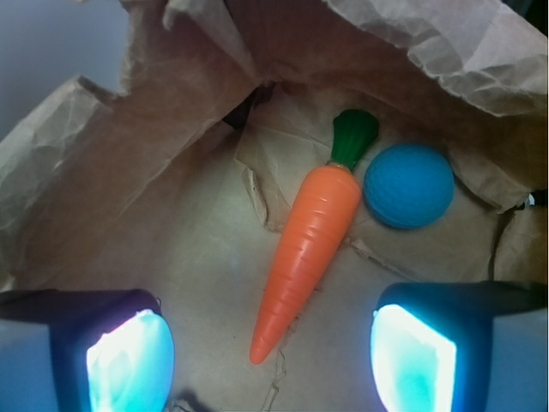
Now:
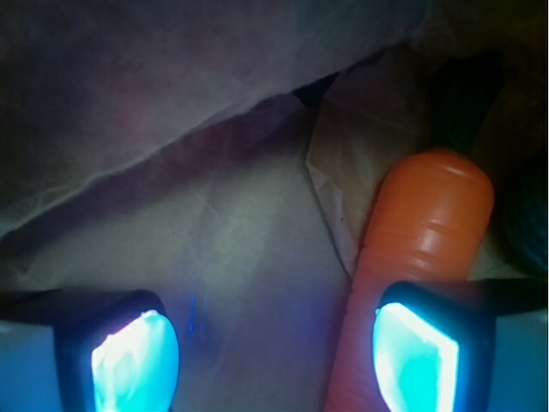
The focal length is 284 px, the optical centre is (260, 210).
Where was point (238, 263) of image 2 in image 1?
[196, 224]
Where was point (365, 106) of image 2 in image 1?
[273, 125]
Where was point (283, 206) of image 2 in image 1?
[222, 190]
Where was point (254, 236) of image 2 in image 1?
[205, 208]
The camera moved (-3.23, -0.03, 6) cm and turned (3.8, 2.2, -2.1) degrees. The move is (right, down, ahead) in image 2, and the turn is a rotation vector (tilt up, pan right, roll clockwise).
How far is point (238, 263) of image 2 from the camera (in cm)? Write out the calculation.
Same point in image 1: (196, 224)
Lens distortion: small
Corrected for the turn = (196, 224) rotated by (-3.8, -2.2, 2.1) degrees = (183, 241)
Disparity in x = 183 − 238 = -55 px
Pixels from centre = 183 − 260 = -77 px
Depth = (focal length × move right − pixels from centre × move ahead) ÷ disparity = (284 × (-3.23) − (-77) × 6) ÷ (-55) = (-917.32 − (-462)) ÷ (-55) = -455.32 ÷ (-55) = 8.3 cm
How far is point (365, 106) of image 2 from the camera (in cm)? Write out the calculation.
Same point in image 1: (273, 125)
Lens distortion: small
Corrected for the turn = (273, 125) rotated by (-3.8, -2.2, 2.1) degrees = (265, 146)
Disparity in x = 265 − 365 = -100 px
Pixels from centre = 265 − 260 = 5 px
Depth = (focal length × move right − pixels from centre × move ahead) ÷ disparity = (284 × (-3.23) − 5 × 6) ÷ (-100) = (-917.32 − 30) ÷ (-100) = -947.32 ÷ (-100) = 9.5 cm
